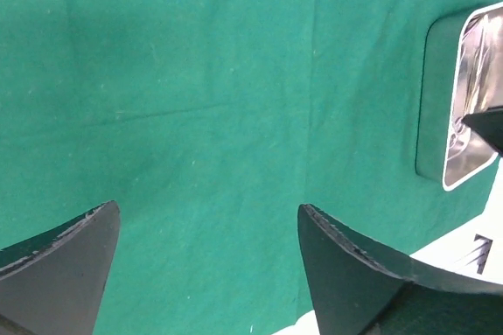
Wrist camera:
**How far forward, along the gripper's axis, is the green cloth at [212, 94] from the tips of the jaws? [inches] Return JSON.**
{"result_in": 6.1}

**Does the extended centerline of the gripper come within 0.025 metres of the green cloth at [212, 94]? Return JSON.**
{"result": false}

